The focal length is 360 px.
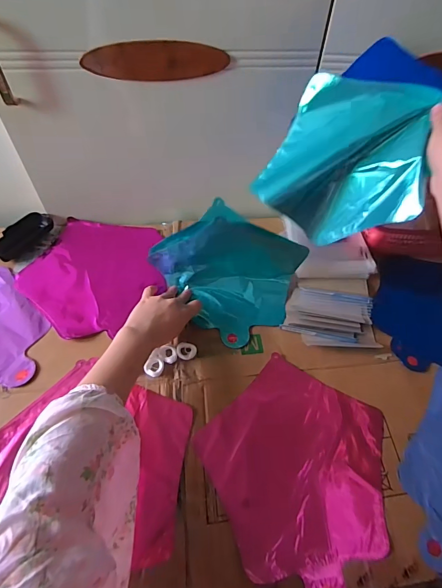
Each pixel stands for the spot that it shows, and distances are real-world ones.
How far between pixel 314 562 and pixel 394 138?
1.623 feet

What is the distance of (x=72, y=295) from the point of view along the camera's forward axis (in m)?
0.584

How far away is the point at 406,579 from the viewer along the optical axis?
0.396m

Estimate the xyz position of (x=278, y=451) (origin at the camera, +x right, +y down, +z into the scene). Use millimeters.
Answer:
(74, 200, 457)

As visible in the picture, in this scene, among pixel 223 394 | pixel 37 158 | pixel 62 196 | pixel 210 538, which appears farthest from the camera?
pixel 62 196

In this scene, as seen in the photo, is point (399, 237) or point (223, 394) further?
point (399, 237)

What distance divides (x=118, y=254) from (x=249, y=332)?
0.924ft

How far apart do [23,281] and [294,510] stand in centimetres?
52.9

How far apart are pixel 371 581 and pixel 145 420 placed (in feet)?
1.027

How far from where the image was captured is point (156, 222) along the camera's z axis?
705 millimetres

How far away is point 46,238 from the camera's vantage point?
26.25 inches

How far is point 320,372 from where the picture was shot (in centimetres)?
51.5

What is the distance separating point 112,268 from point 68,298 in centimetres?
8.8

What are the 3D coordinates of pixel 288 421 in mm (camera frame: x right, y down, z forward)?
(90, 169, 475)

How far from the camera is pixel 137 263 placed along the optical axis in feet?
2.089

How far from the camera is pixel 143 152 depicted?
25.31 inches

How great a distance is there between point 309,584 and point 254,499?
0.314 feet

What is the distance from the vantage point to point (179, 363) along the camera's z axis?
0.518 meters

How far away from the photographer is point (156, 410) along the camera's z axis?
0.483 meters

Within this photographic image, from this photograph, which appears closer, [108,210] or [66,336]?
[66,336]

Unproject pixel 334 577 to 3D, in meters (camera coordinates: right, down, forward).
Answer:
(0.123, 0.306, 0.391)

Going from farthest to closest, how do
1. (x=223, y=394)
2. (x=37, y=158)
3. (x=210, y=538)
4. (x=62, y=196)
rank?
(x=62, y=196) > (x=37, y=158) > (x=223, y=394) > (x=210, y=538)

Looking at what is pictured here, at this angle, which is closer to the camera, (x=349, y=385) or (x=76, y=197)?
(x=349, y=385)
